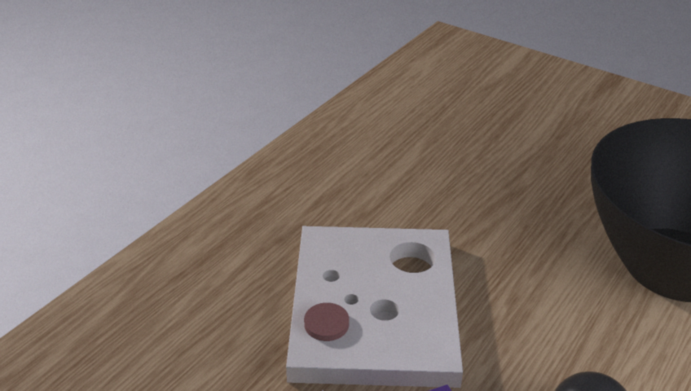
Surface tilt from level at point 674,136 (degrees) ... 73
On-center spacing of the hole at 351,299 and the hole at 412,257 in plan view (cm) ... 8.6
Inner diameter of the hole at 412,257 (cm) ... 4.6
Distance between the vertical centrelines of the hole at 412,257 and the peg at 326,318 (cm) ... 12.4
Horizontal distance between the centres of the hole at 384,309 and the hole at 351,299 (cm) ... 3.4
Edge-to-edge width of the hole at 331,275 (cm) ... 1.7
